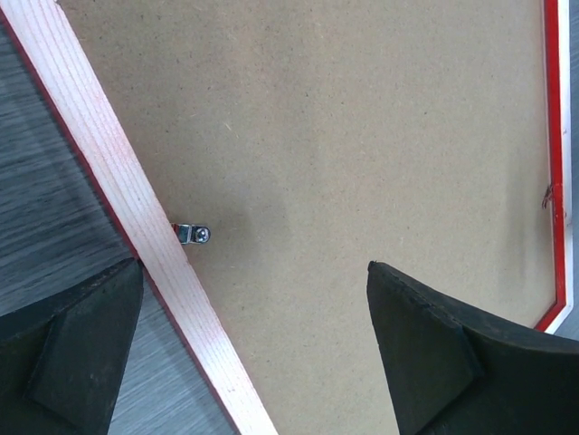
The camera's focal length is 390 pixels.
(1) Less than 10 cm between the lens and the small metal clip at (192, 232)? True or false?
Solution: false
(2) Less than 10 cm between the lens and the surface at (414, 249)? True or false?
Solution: false
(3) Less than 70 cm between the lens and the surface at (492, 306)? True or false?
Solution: true
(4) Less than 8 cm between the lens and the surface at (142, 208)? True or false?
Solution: false
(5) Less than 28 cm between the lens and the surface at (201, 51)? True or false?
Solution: true
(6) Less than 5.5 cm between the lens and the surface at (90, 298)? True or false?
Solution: false
